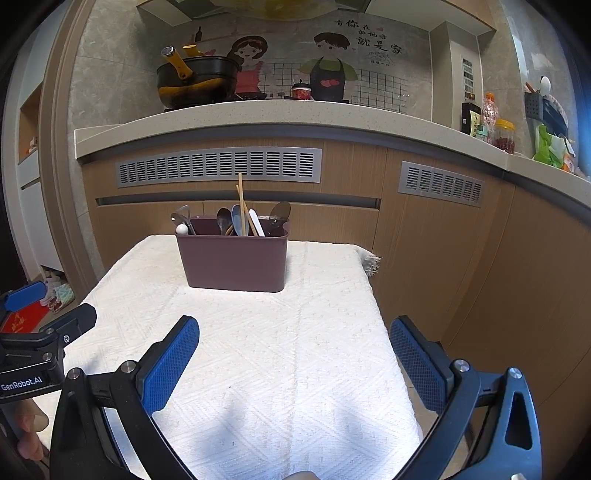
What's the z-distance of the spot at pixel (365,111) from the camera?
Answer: approx. 400 millimetres
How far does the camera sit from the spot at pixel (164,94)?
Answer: approx. 542 millimetres
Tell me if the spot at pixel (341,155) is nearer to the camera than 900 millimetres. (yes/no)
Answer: yes
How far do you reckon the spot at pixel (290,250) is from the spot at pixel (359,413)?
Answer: approx. 382 millimetres
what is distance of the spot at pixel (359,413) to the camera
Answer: approx. 194 millimetres
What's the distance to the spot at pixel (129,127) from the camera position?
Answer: approx. 416 millimetres
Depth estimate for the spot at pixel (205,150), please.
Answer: approx. 477 millimetres
